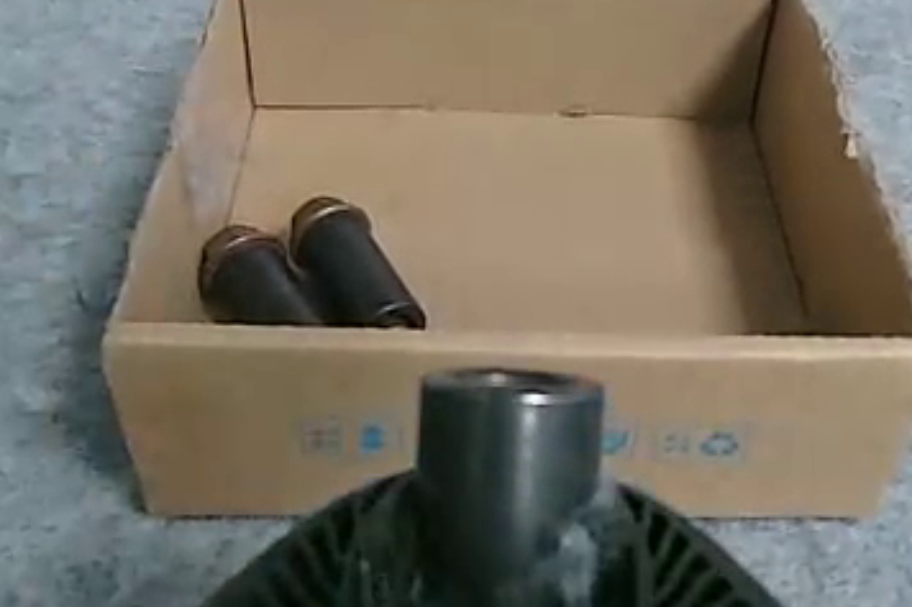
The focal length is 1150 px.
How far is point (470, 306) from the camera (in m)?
0.28
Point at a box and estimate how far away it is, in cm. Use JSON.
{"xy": [603, 162], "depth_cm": 32.8}
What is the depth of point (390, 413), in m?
0.21
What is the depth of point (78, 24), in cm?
35.9
